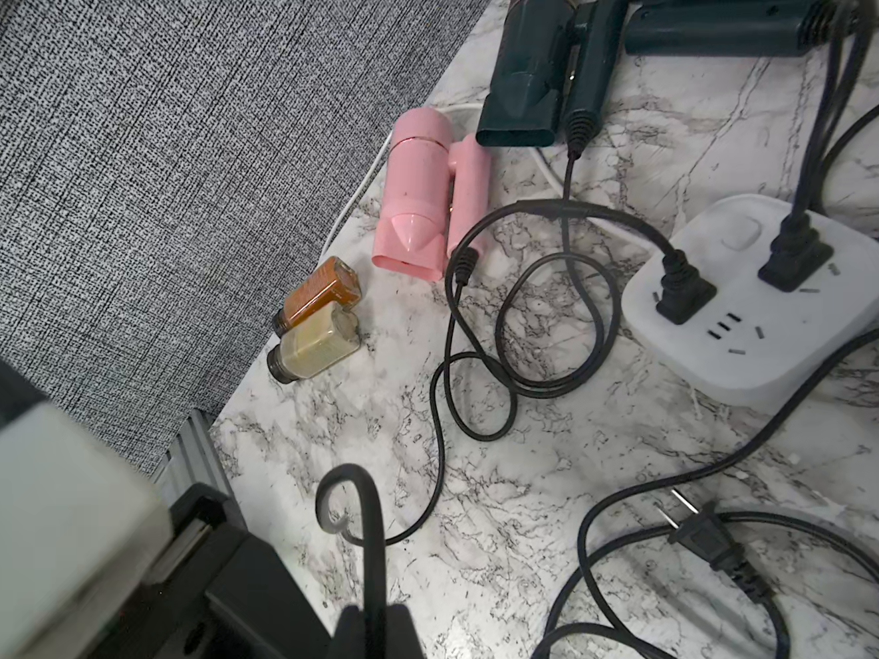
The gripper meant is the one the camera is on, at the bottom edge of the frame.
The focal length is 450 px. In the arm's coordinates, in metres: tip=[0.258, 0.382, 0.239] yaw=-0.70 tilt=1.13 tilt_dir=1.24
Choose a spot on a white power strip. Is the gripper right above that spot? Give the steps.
White power strip: pixel (753, 297)
Going straight down, the gripper lands at: (382, 635)
Offset right in the image ≈ 0.112 m
Offset up in the image ≈ 0.160 m
Image right, in the arm's axes = (cos(yaw), sin(yaw)) = (cos(-0.70), sin(-0.70)) = (0.765, -0.644)
Image up, in the arm's axes = (-sin(yaw), cos(yaw)) = (0.644, 0.765)
Move = offset right × image right + offset up × image up = 0.112 × (0.765, -0.644) + 0.160 × (0.644, 0.765) = (0.189, 0.050) m
New position = tip + move = (0.258, 0.382) + (0.189, 0.050) = (0.447, 0.432) m
Distance to move = √(0.189² + 0.050²) = 0.196 m
Lined up (within 0.02 m)? 0.196 ≥ 0.02, so no
